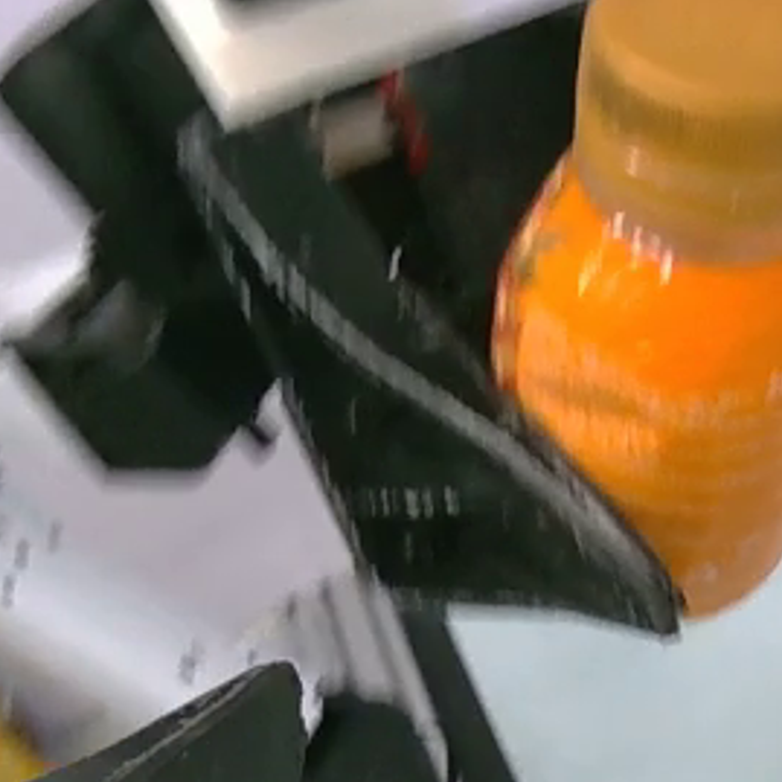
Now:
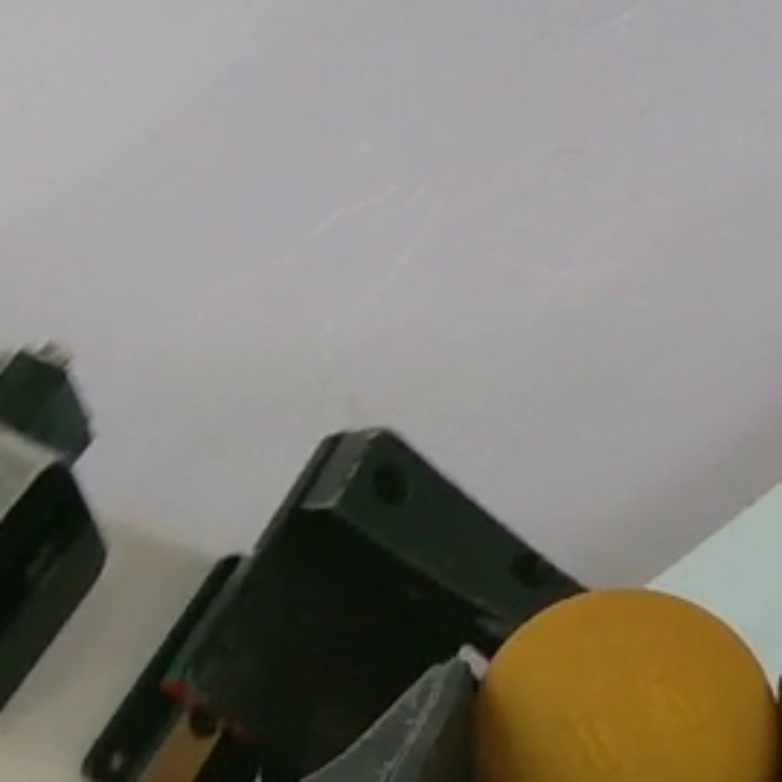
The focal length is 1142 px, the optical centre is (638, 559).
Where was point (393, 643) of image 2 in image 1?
hidden
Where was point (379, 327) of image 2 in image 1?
hidden
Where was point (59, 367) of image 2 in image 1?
moved
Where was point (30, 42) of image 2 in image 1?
out of view
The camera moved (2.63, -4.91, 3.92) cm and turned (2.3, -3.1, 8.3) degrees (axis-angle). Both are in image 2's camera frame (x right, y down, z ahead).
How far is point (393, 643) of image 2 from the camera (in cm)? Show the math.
Same point in image 1: hidden, so can't triangulate
Estimated depth ~ 21.9 cm
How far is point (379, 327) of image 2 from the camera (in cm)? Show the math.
Same point in image 1: hidden, so can't triangulate
Estimated depth ~ 73.7 cm
